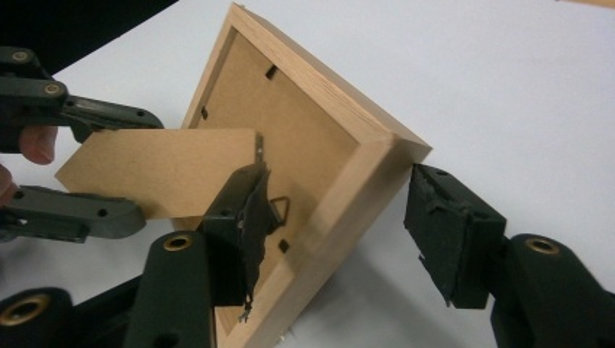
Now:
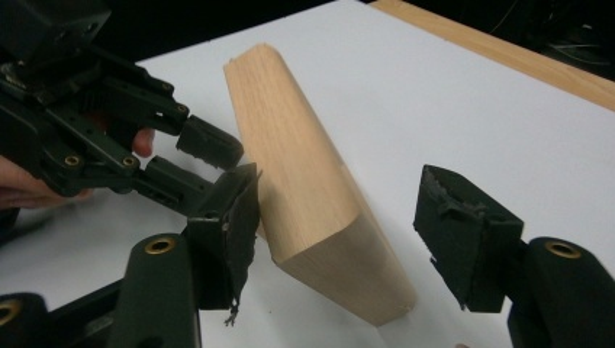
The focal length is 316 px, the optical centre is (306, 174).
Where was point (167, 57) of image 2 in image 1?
[77, 64]
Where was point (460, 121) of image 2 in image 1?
[377, 54]
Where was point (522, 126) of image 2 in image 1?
[447, 42]
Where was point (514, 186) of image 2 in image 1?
[434, 114]
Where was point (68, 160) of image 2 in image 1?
out of view
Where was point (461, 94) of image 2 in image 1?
[380, 23]
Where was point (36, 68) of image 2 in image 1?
out of view
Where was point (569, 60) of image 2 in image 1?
out of view
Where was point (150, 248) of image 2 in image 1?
on the gripper
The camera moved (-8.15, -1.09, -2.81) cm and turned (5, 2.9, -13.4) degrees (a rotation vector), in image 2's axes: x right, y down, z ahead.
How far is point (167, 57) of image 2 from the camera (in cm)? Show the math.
Same point in image 1: (77, 64)
Lens distortion: small
Without the rotation = (77, 64) rotated by (-5, -2.9, 13.4) degrees = (89, 39)
Parallax in x = 89 - 167 = -78 px
Pixels from centre = 89 - 306 = -217 px
Depth = (focal length * move right - pixels from centre * move ahead) / parallax = (316 * (-8.15) - (-217) * (-2.81)) / (-78) = (-2575.4 - 609.77) / (-78) = -3185.17 / (-78) = 40.8 cm
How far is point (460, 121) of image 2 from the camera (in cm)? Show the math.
Same point in image 1: (377, 54)
Lens distortion: small
Without the rotation = (377, 54) rotated by (-5, -2.9, 13.4) degrees = (381, 103)
Parallax in x = 381 - 460 = -79 px
Pixels from centre = 381 - 306 = 75 px
Depth = (focal length * move right - pixels from centre * move ahead) / parallax = (316 * (-8.15) - 75 * (-2.81)) / (-79) = (-2575.4 - (-210.75)) / (-79) = -2364.65 / (-79) = 29.9 cm
